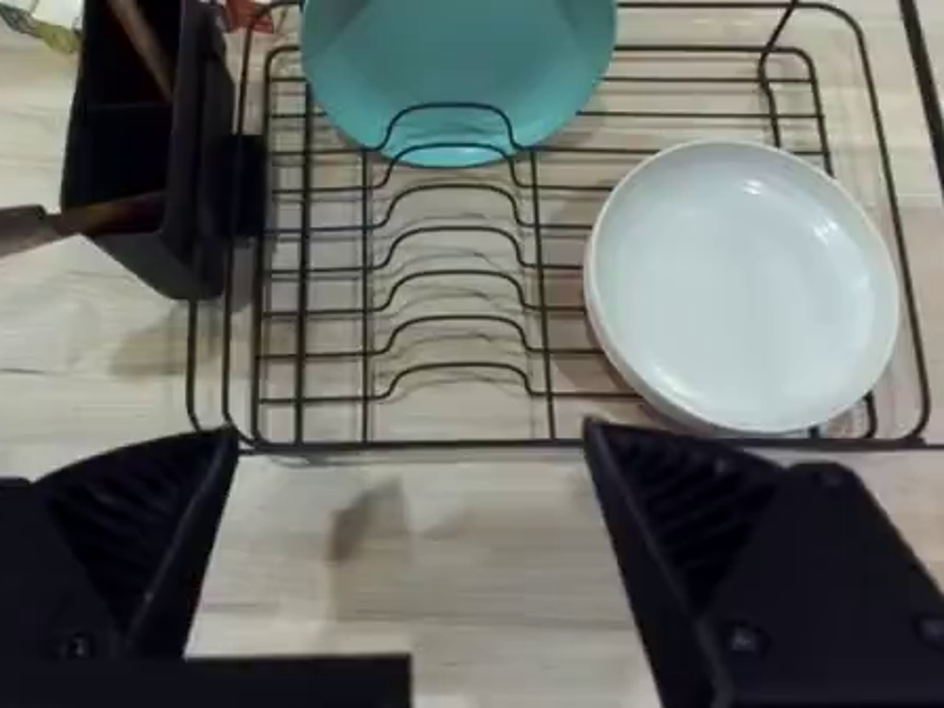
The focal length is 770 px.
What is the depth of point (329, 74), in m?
0.453
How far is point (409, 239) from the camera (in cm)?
49.7
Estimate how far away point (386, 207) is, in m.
0.503
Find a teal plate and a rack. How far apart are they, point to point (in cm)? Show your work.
Teal plate: pixel (424, 66), depth ~ 46.7 cm
Rack: pixel (392, 336), depth ~ 47.9 cm
Gap across the image ~ 16.4 cm
Depth gap = 47.9 - 46.7 = 1.2 cm
Total distance = sqrt(gap across the image**2 + depth gap**2) = sqrt(16.4**2 + 1.2**2) = 16.4 cm
